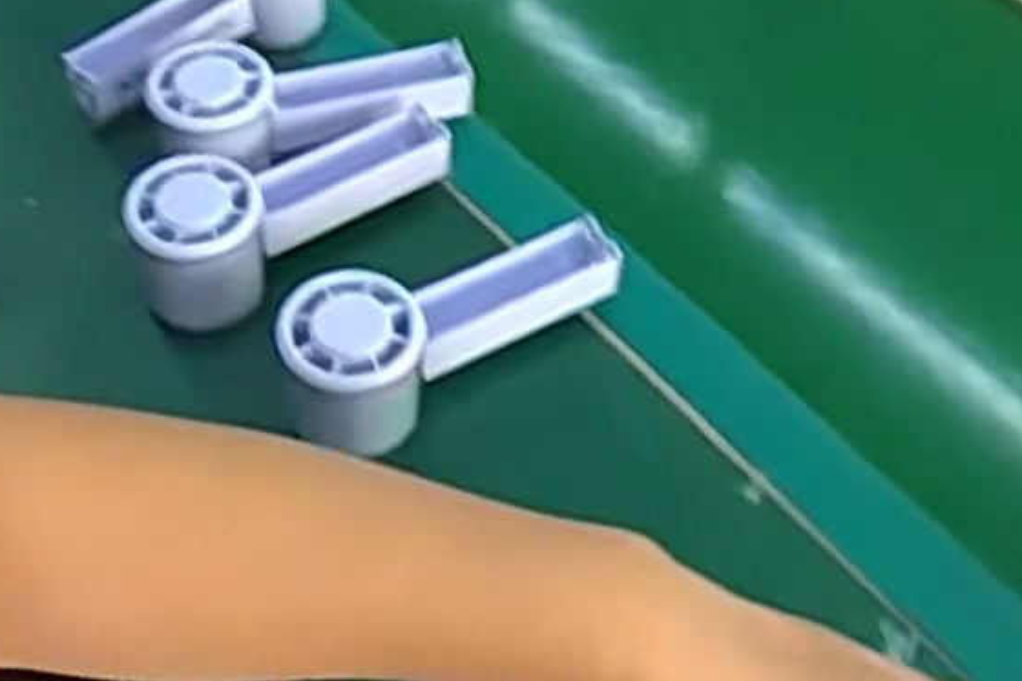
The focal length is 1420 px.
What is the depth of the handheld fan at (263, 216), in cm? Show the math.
Edges: (137, 258), (452, 157)
Physical span ≈ 14.7 cm
Apparent span = sqrt((452 - 137)^2 + (258 - 157)^2) = 331 px
Depth = focal length * physical span / apparent span = 1420 * 14.7 / 331 = 63.1 cm
